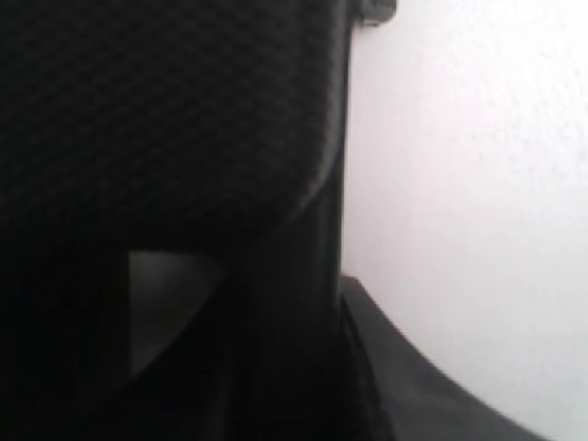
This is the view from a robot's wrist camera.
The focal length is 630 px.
- nearer of the surface at [303, 152] and the surface at [442, 208]: The surface at [303, 152]
- the surface at [232, 156] vs the surface at [508, 86] closest: The surface at [232, 156]
- the surface at [537, 119] vs the surface at [284, 353] nearer: The surface at [284, 353]
- distance the surface at [537, 119] to the surface at [284, 353]: 7.0 centimeters
- est. distance the surface at [361, 54] to the surface at [442, 208]: 3.5 centimeters
- the surface at [361, 54] depth from viewpoint: 11.8 centimeters
- the surface at [232, 156] / the surface at [303, 152] distance: 0.8 centimeters
